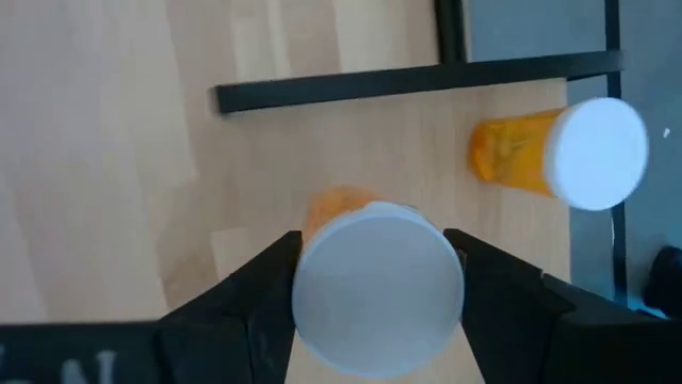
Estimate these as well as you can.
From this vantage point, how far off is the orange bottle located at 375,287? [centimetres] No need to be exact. It's 8 cm away.
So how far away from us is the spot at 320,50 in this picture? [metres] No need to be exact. The camera is 0.31 m from the spot at 320,50.
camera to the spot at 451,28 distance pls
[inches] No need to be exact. 13 in, roughly.
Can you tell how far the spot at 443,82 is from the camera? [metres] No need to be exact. The depth is 0.15 m.
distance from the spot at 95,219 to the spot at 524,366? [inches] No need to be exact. 13 in or so.
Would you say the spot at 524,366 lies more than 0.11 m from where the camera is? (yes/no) no
